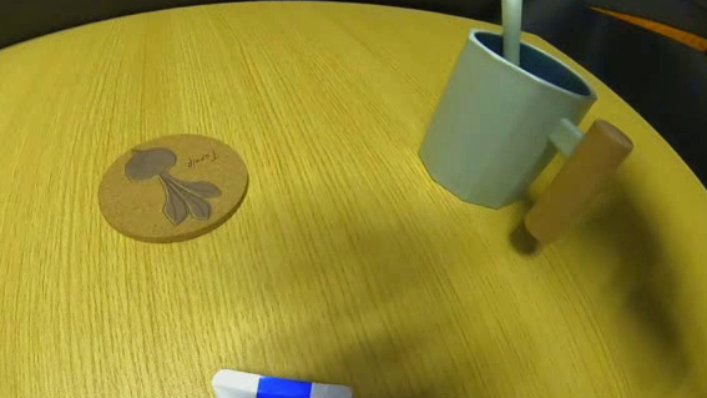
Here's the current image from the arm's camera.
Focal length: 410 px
(1) Is the coaster at pixel (172, 187) more in the foreground than the spot at (34, 343)?
A. Yes
B. No
Solution: B. No
(2) From the camera's point of view, is the cup at pixel (493, 134) more than 4in away?
A. Yes
B. No
Solution: A. Yes
(3) From where this photo was taken, how far away is the spot at (395, 111)?
A. 7.9in
B. 12.2in
Solution: B. 12.2in
(4) in the picture how much farther away the spot at (0, 81) is than the spot at (570, 332)
A. 4.7in
B. 3.1in
C. 2.0in
Solution: B. 3.1in
